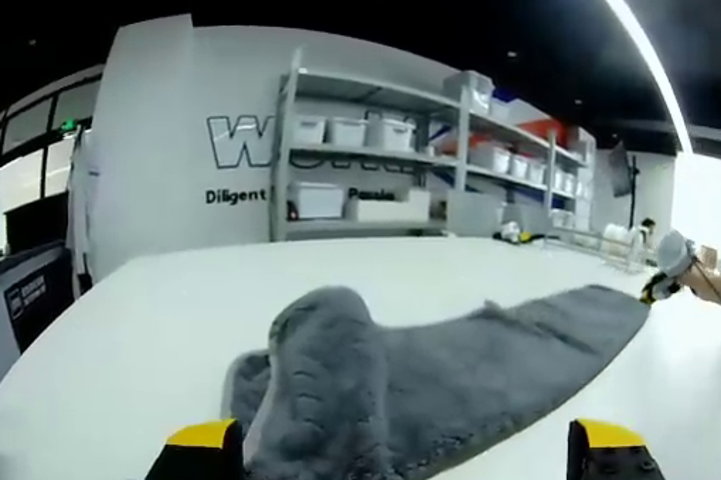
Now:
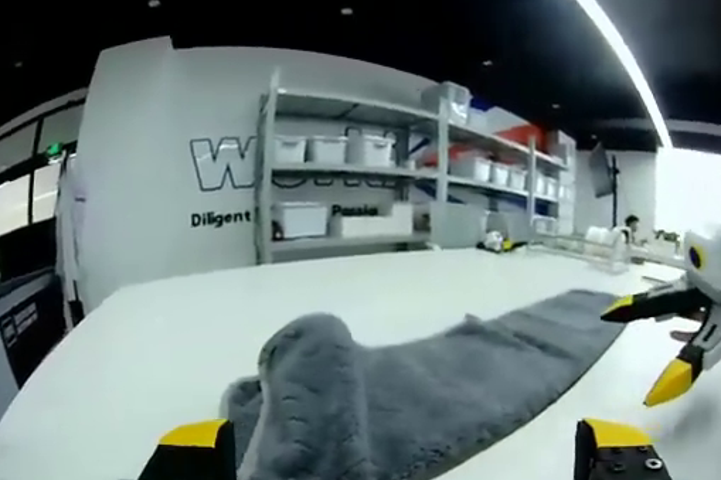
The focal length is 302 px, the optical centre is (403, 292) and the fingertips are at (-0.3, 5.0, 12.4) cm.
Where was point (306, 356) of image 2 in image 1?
[321, 329]
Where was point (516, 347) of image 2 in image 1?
[537, 336]
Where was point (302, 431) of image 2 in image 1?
[313, 409]
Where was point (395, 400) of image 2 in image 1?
[414, 382]
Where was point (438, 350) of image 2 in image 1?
[459, 334]
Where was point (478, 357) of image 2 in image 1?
[499, 344]
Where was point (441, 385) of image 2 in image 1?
[462, 370]
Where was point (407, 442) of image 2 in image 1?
[426, 427]
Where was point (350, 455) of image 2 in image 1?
[364, 438]
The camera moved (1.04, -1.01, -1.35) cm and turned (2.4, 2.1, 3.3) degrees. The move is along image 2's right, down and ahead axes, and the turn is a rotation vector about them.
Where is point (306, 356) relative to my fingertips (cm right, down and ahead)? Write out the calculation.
Match in image 1: (321, 329)
Lens distortion: small
Without the rotation = (321, 329) rotated by (-2.4, -2.1, -3.3) degrees = (311, 347)
Parallax in y = 347 − 356 = -9 px, too small to triangulate
Estimated depth ≈ 22.9 cm
Right of the camera ≈ -7.7 cm
Down from the camera ≈ 5.1 cm
Offset = (right, down, depth) − fingertips = (-7.7, 5.1, 22.9) − (-0.3, 5.0, 12.4) = (-7.4, 0.1, 10.5) cm
Between the fingers? no
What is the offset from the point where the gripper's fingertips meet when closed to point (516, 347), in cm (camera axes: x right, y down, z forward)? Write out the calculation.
Match in image 1: (537, 336)
Lens distortion: too large to triangulate
Estimated depth ≈ 34.5 cm
Right of the camera ≈ 13.8 cm
Down from the camera ≈ 6.7 cm
Offset = (right, down, depth) − fingertips = (13.8, 6.7, 34.5) − (-0.3, 5.0, 12.4) = (14.1, 1.7, 22.1) cm
Between the fingers? no
